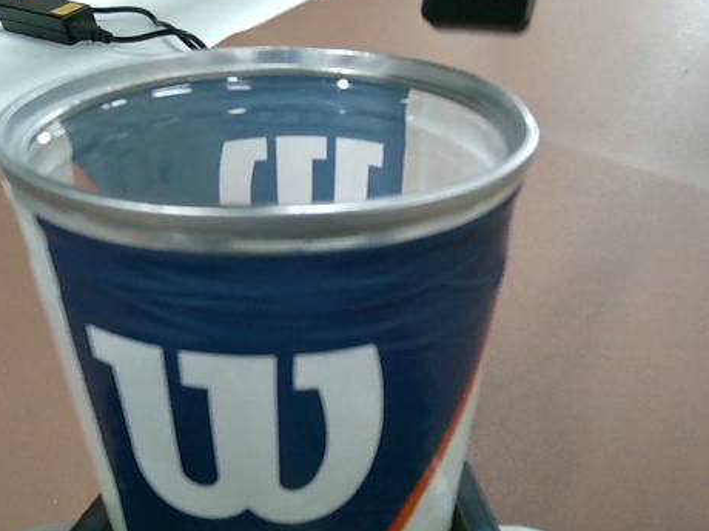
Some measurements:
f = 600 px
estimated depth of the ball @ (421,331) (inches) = ball not found
the point at (412,102) observed depth (inches) = 5
small black box pixel = (30,0)
proximity winner the point at (426,504) vs the can @ (270,367) = can @ (270,367)
